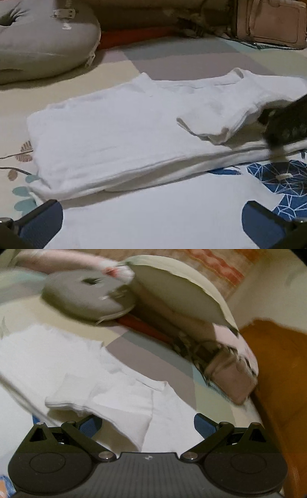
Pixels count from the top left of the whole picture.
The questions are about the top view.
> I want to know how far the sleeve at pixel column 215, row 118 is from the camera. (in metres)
0.298 metres
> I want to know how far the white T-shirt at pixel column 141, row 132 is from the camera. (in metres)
0.273 metres
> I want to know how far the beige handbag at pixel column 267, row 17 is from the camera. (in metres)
0.619 metres
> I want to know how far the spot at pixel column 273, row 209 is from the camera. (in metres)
0.196 metres
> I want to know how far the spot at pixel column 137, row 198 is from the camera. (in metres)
0.210 metres
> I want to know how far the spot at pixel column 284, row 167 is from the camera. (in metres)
0.240 metres
